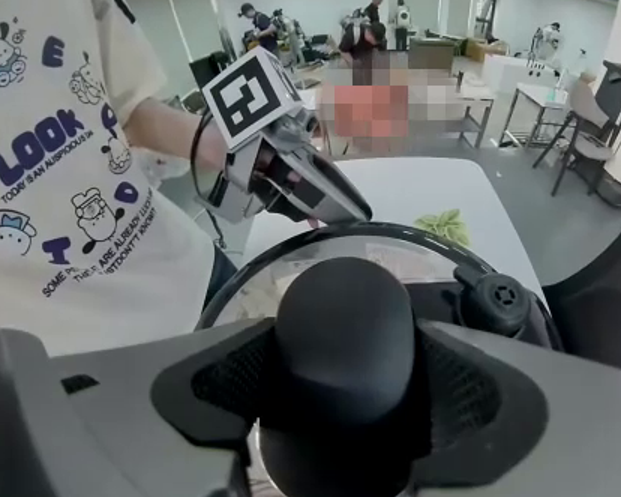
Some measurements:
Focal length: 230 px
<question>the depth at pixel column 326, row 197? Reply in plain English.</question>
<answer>0.19 m or so.</answer>
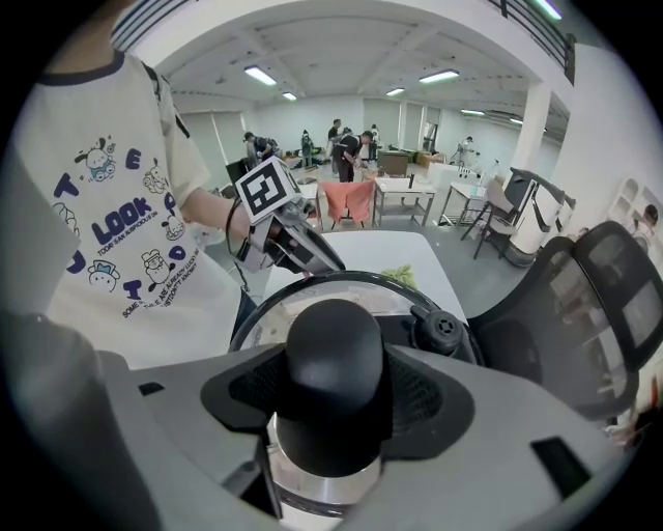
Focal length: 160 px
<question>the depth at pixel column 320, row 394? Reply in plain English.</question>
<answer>0.08 m or so.</answer>
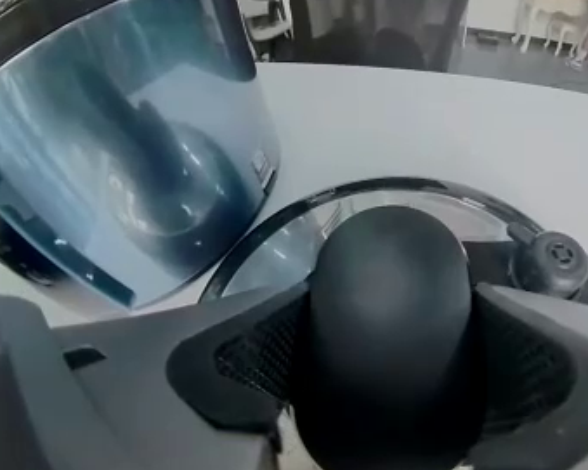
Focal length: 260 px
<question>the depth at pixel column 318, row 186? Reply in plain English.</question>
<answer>0.24 m or so.</answer>
